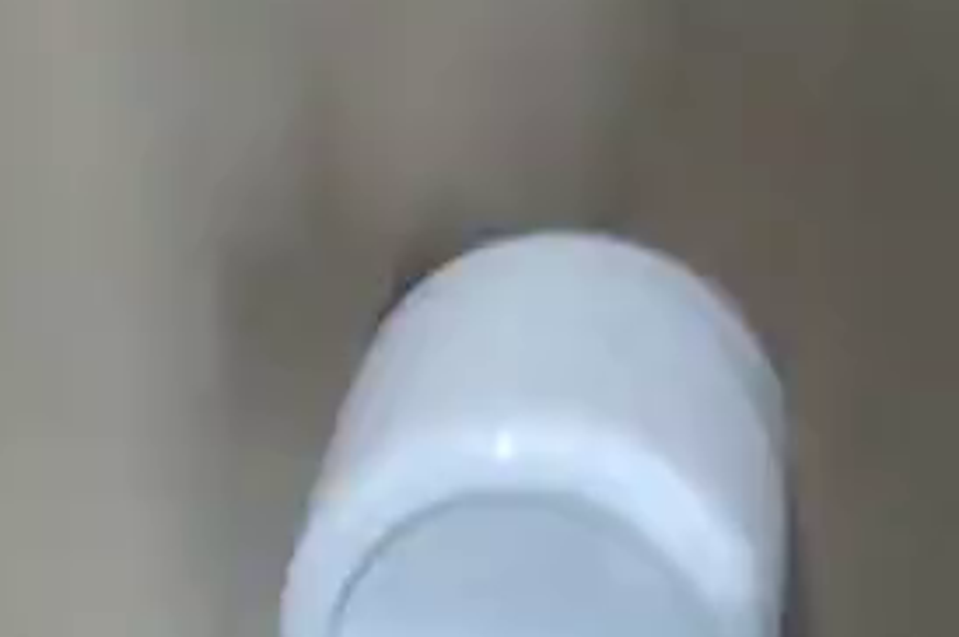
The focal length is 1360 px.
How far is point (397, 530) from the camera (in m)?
0.15
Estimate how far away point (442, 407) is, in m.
0.16
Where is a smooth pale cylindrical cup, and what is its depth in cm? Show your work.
Position in the image: (544, 544)
Edges: (318, 491), (776, 630)
Size in pixels = √((776 - 318)² + (630 - 491)²) = 479 px
True size ≈ 5.4 cm
Depth = focal length · true size / size in pixels = 1360 · 5.4 / 479 = 15.3 cm
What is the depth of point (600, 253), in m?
0.21
